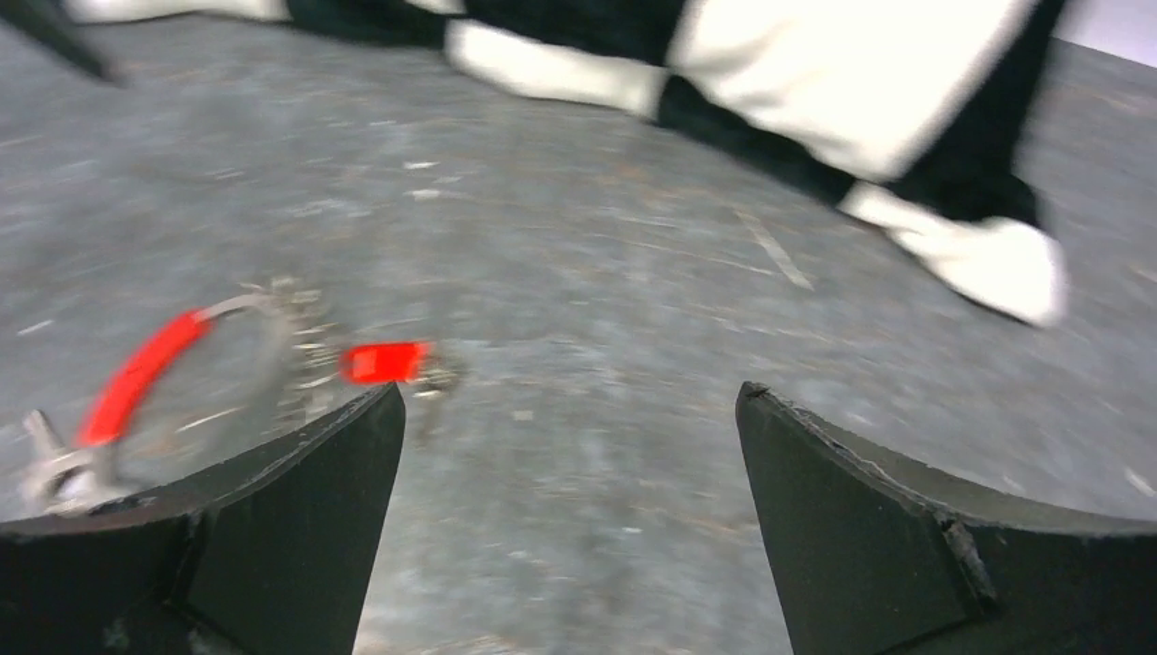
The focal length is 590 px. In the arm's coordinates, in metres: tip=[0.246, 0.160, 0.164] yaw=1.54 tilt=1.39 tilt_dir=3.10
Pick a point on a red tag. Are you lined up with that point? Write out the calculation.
Red tag: pixel (375, 362)
Going straight down, the gripper lands at: (553, 517)
Error right in the image: about -0.096 m
Error up in the image: about 0.079 m
Image right, in the arm's axes = (cos(yaw), sin(yaw)) = (cos(1.54), sin(1.54)) = (0.031, 1.000)
Image up, in the arm's axes = (-sin(yaw), cos(yaw)) = (-1.000, 0.031)
Move = error right * image right + error up * image up = -0.096 * (0.031, 1.000) + 0.079 * (-1.000, 0.031) = (-0.082, -0.094) m
Target = tip + move = (0.246, 0.160) + (-0.082, -0.094) = (0.164, 0.066) m
Distance to move = sqrt((-0.082)^2 + (-0.094)^2) = 0.125 m
Lined up (within 0.02 m)? 0.125 >= 0.02, so no
